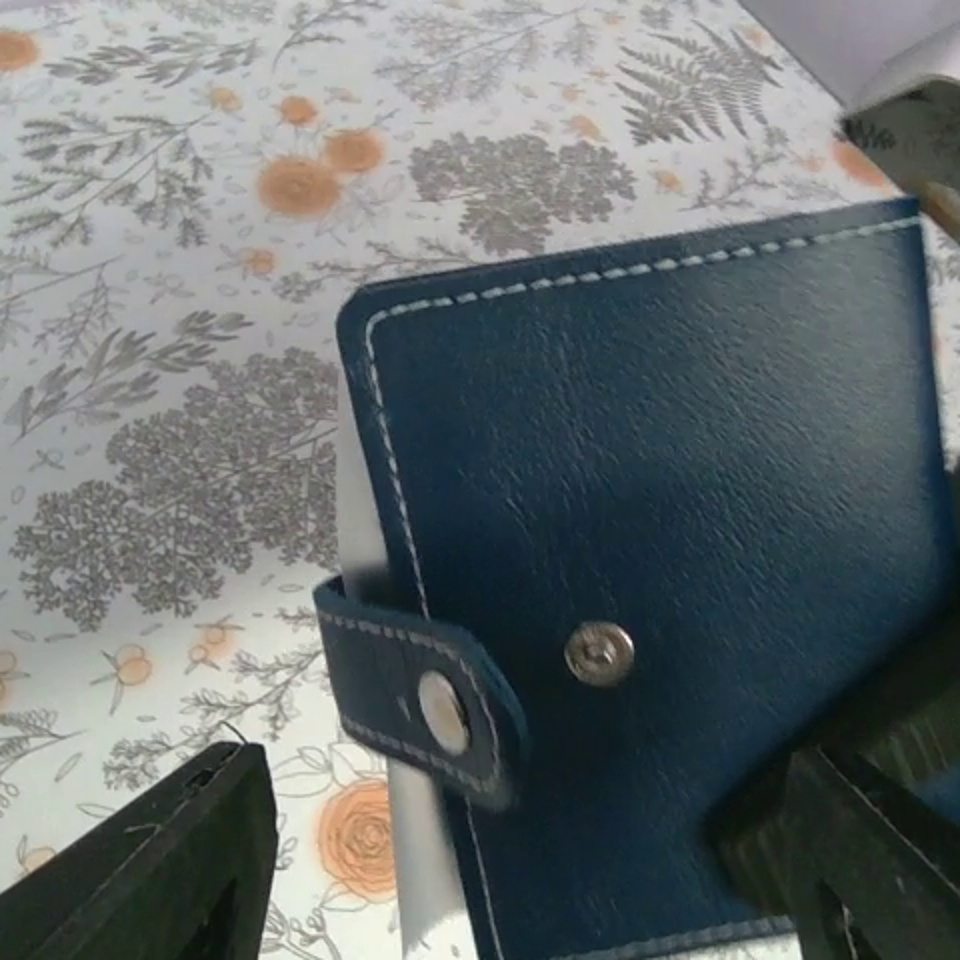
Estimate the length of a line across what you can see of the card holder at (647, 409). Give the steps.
Physical size ≈ 8.8 cm
Opposite edges: (327, 647), (953, 551)
Size in the image = √((953 - 327)² + (647 - 551)²) = 633 px
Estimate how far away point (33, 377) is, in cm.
35.1
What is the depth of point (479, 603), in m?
0.114
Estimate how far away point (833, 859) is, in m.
0.088
